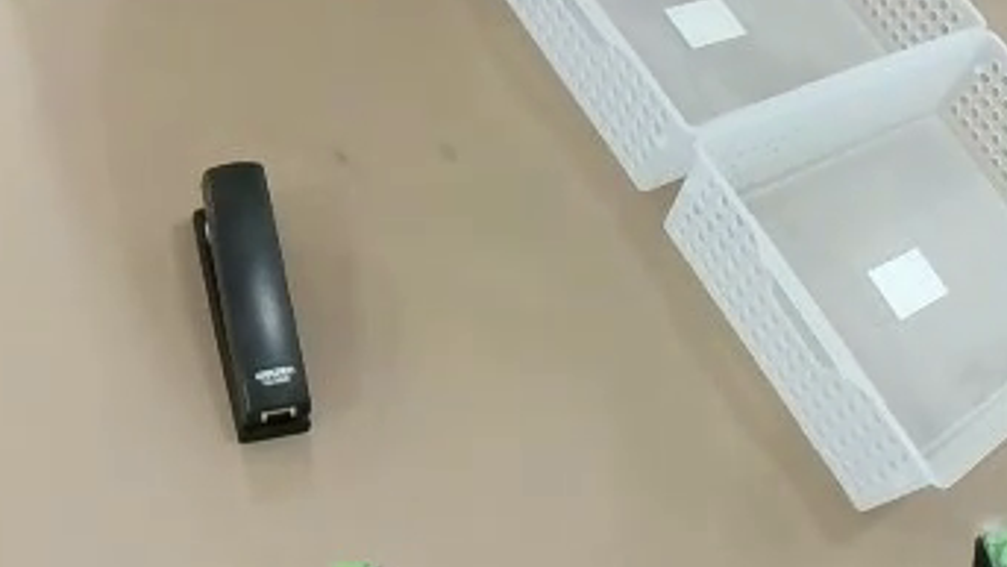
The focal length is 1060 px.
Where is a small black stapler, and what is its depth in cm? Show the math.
Location: (239, 242)
Edges: (223, 165), (277, 435)
Apparent size = √((277 − 223)² + (435 − 165)²) = 275 px
Physical size ≈ 11.9 cm
Distance = focal length × physical size / apparent size = 1060 × 11.9 / 275 = 45.9 cm
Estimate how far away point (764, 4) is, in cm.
72.3
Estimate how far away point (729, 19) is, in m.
0.699
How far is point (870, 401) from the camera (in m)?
0.490
